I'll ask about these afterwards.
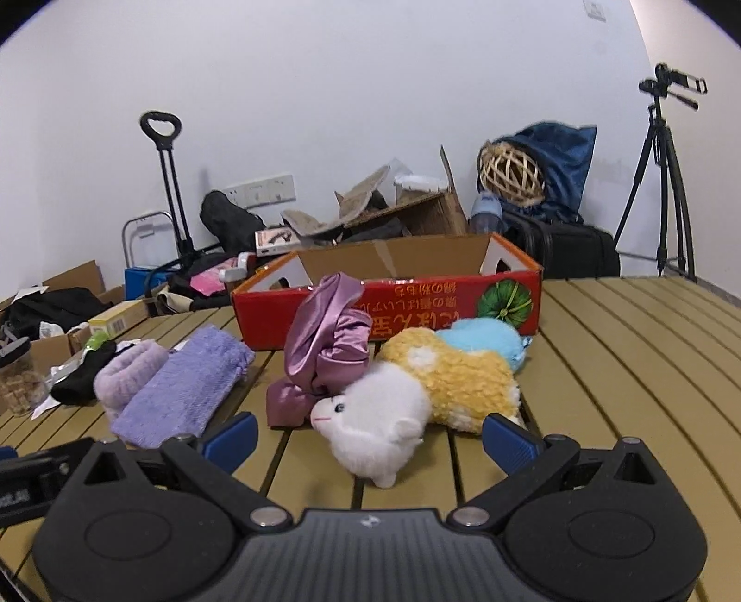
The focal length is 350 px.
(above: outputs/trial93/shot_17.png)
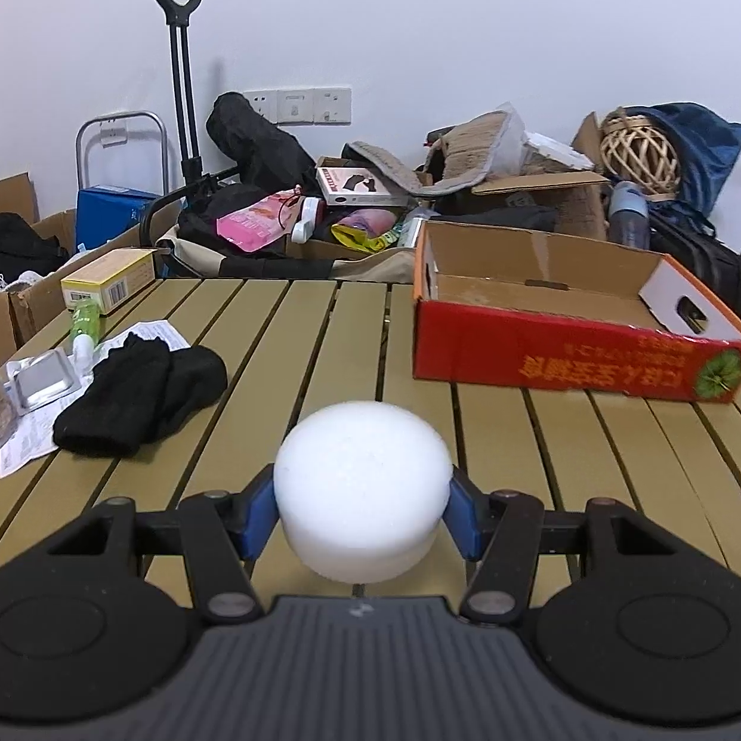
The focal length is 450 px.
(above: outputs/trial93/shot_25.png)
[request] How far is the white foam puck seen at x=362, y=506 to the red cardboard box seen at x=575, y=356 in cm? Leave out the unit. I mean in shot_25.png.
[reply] 27.2
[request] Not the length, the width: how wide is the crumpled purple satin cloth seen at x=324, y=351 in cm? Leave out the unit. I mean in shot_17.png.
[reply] 5.4
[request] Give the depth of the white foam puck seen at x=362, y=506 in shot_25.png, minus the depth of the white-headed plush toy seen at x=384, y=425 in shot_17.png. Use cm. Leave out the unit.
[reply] -6.0
